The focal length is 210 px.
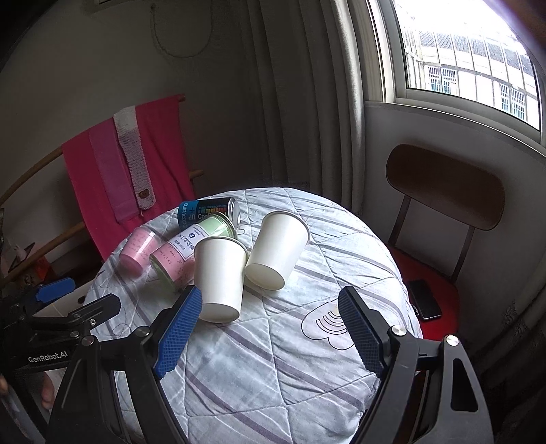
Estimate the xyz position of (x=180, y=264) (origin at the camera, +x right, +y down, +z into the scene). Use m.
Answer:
(-0.117, 0.039, 0.259)

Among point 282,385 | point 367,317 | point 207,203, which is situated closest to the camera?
point 367,317

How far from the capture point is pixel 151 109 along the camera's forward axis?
2.700 ft

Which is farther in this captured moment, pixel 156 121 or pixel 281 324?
pixel 156 121

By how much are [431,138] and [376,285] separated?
61.1 centimetres

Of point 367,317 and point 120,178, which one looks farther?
point 120,178

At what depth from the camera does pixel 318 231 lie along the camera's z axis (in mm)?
349

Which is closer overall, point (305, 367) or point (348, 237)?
point (305, 367)

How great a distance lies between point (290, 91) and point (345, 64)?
0.386m

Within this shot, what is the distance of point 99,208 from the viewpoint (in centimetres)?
84.3

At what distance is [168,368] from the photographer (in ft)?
0.219

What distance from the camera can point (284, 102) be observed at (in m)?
0.918

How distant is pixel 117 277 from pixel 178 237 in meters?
0.174

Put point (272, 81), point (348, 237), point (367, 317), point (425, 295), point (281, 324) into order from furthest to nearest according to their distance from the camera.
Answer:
point (272, 81) → point (425, 295) → point (348, 237) → point (281, 324) → point (367, 317)

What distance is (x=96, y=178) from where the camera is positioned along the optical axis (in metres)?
0.790

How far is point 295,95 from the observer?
84.5 cm

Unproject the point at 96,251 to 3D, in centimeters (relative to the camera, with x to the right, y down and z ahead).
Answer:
(-103.7, 10.6, 94.8)

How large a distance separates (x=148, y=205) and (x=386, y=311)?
1.110 m

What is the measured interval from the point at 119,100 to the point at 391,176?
1.518 m

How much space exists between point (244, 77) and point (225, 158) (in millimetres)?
644

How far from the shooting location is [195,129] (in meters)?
1.221

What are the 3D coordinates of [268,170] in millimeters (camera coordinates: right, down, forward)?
(-5, -398, 1288)

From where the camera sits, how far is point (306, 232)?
28.0cm
